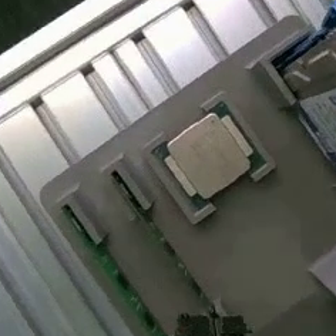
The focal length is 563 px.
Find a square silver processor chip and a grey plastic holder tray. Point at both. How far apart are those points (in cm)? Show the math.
Square silver processor chip: at (214, 156), depth ≈ 35.0 cm
Grey plastic holder tray: at (279, 252), depth ≈ 36.2 cm
Offset in the image plane ≈ 7.7 cm
Depth offset = 36.2 − 35.0 = 1.2 cm
Straight-line distance = √(offset in the image plane² + depth offset²) = √(7.7² + 1.2²) = 7.8 cm
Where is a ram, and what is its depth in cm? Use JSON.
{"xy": [113, 265], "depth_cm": 35.2}
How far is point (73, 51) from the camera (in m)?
0.374
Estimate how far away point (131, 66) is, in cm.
37.3
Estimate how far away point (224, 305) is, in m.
0.359
